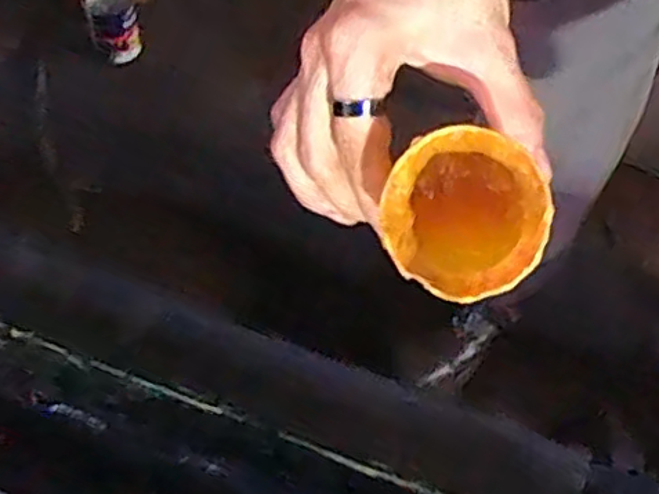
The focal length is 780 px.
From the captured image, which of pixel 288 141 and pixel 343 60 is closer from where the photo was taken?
pixel 343 60

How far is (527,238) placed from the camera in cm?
27.1

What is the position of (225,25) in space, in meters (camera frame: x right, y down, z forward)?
(-0.183, -0.393, 1.382)

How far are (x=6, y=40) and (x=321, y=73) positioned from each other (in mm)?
946

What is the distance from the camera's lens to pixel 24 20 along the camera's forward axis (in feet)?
3.697

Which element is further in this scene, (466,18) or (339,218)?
(339,218)

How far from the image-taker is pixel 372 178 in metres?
0.299

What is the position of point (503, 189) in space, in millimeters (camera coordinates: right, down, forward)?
(75, -25, 332)

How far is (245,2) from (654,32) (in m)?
0.983

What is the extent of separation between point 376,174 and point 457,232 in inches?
2.18

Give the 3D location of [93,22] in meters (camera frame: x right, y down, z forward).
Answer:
(-0.312, -0.297, 1.036)

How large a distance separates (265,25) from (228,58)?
11.8 centimetres

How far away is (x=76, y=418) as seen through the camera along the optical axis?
47.9 cm

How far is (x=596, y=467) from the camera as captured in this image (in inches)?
18.53

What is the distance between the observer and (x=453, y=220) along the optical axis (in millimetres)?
334

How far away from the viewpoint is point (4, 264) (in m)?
1.175

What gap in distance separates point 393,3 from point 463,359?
54.5 centimetres

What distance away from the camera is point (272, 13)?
1.456 metres

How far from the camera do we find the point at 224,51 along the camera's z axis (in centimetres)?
137.2

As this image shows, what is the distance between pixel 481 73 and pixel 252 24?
119.1 centimetres

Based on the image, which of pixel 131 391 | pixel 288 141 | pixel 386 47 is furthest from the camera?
pixel 131 391

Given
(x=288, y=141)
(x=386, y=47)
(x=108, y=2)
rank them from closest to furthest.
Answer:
1. (x=386, y=47)
2. (x=288, y=141)
3. (x=108, y=2)

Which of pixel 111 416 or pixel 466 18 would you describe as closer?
pixel 466 18
